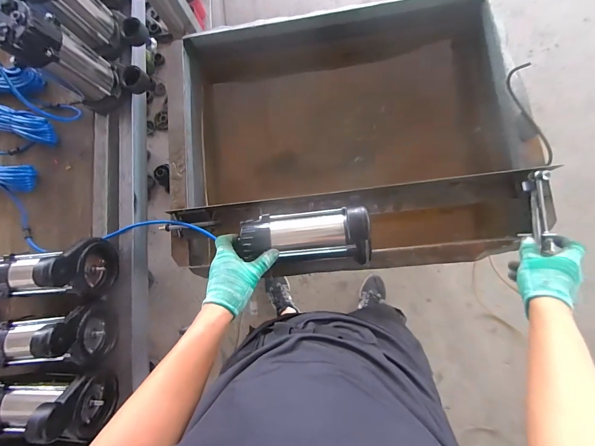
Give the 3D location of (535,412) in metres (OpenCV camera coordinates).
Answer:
(0.290, 0.230, 0.387)

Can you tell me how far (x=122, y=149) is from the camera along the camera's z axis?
0.685 meters

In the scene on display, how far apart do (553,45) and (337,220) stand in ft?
5.183

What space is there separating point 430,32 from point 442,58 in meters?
0.067

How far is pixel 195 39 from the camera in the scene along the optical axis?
0.705 metres

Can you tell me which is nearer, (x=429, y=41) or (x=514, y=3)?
(x=429, y=41)

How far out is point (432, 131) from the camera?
78.8cm

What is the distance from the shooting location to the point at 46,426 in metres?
0.493

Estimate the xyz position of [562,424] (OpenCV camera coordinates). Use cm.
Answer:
(29.4, 22.4, 35.5)

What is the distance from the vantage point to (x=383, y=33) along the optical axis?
2.420 ft

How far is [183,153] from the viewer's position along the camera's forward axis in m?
0.672

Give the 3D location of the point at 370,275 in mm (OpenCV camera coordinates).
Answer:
(323, 232, 1376)

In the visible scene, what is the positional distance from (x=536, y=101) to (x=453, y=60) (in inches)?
40.74

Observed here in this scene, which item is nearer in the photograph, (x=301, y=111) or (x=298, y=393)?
(x=298, y=393)

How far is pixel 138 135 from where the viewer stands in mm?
709

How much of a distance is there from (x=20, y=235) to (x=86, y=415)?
1.452ft

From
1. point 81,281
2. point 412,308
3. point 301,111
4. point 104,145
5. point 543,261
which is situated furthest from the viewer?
point 412,308

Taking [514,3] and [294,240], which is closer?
[294,240]

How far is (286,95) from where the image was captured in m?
0.786

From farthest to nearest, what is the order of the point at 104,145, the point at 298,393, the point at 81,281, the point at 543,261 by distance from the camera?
the point at 104,145, the point at 81,281, the point at 543,261, the point at 298,393

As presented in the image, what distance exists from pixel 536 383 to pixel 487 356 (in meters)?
1.044

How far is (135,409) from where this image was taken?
36.2 centimetres

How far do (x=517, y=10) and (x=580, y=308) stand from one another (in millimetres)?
1343
